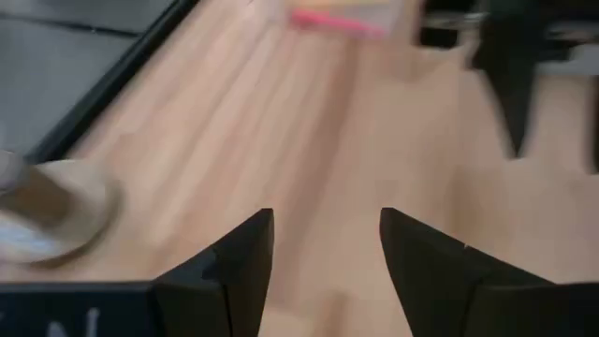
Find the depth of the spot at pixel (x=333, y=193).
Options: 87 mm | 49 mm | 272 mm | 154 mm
272 mm
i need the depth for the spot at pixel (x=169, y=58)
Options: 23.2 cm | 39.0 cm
39.0 cm
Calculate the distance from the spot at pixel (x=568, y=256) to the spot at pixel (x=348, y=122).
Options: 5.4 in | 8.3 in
8.3 in
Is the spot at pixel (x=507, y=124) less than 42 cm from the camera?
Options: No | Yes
Yes
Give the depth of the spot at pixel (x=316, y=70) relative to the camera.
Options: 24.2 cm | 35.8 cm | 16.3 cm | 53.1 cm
35.8 cm
